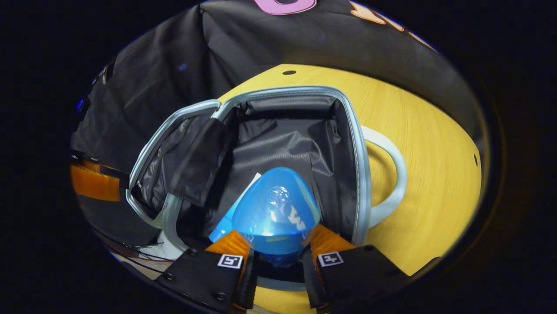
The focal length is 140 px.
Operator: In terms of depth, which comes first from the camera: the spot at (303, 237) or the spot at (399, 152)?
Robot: the spot at (303, 237)
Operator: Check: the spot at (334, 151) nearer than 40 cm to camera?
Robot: yep
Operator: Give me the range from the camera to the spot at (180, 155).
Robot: 23.3 cm
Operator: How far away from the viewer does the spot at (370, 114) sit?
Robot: 26.7 cm
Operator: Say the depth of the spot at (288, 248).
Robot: 7.1 cm
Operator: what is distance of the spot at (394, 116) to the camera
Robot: 25.1 cm
